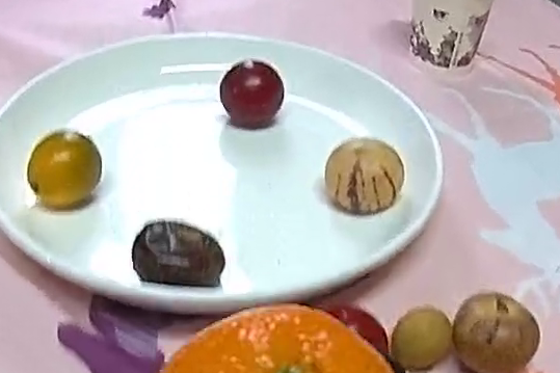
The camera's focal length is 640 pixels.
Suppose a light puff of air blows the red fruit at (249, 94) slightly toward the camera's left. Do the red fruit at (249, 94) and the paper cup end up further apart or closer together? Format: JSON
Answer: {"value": "further apart"}
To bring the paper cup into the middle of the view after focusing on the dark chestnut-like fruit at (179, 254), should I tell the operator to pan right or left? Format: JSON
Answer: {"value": "right"}
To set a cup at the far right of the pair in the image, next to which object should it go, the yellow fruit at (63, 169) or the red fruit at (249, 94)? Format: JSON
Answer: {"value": "the red fruit"}
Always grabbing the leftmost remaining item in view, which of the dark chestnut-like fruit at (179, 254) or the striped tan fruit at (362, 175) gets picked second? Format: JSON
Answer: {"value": "the striped tan fruit"}
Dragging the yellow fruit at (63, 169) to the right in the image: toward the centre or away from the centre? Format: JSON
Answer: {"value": "toward the centre"}
